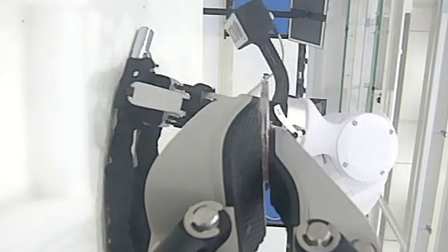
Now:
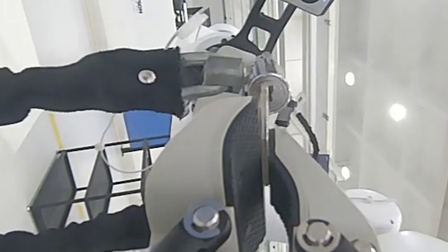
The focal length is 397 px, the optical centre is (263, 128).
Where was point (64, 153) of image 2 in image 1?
hidden
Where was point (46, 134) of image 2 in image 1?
hidden
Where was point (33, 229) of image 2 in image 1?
out of view
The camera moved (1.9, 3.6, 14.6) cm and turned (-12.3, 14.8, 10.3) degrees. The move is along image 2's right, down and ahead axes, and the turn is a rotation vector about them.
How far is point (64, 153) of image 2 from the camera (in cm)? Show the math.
In image 1: hidden, so can't triangulate
Depth by eye ≈ 255.5 cm
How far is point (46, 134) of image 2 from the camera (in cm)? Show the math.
In image 1: hidden, so can't triangulate
Depth by eye ≈ 255.5 cm
